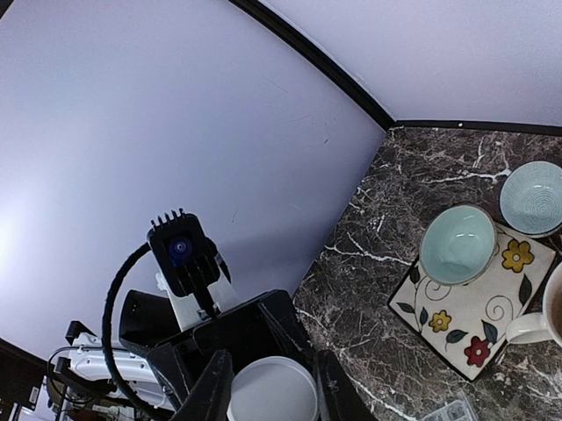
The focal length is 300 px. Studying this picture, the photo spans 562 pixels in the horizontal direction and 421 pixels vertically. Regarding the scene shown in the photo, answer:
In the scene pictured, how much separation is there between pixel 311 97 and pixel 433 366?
1.991ft

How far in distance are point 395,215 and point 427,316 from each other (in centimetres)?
22.9

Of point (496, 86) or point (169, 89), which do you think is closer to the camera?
point (496, 86)

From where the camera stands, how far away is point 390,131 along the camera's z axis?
0.704 m

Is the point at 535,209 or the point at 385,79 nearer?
the point at 535,209

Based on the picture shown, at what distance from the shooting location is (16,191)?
481 mm

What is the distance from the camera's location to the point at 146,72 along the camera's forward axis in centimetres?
53.9

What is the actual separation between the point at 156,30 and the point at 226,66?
0.571 ft

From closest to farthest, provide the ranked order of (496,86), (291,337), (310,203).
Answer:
(291,337) → (496,86) → (310,203)

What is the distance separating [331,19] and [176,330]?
0.590 m

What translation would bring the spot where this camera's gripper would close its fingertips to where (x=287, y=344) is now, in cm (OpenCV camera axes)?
(0.9, 3.0, 7.9)

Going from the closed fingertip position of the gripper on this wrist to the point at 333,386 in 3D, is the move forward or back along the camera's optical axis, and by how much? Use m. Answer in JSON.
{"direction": "back", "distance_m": 0.024}

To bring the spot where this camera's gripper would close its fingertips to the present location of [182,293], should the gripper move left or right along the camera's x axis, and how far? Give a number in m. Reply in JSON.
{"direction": "left", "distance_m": 0.058}

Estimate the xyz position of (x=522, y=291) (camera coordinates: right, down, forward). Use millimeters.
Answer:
(325, 105, 288)

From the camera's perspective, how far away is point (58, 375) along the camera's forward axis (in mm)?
306

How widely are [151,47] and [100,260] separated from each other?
0.470m

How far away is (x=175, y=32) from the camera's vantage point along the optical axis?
0.538 metres

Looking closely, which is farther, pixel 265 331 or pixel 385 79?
pixel 385 79

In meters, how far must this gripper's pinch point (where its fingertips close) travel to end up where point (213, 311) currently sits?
0.106

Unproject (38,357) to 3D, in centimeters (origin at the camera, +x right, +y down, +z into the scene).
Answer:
(-61.0, 38.0, 55.2)

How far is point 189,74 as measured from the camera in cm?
57.1

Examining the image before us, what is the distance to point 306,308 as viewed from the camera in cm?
65.3

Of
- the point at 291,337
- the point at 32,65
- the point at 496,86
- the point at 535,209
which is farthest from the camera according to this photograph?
the point at 32,65

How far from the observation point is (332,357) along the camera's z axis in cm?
8.5

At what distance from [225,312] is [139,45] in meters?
0.582

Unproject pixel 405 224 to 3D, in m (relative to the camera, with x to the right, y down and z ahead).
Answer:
(0.253, 0.025, 0.538)

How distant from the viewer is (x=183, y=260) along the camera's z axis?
18.4cm
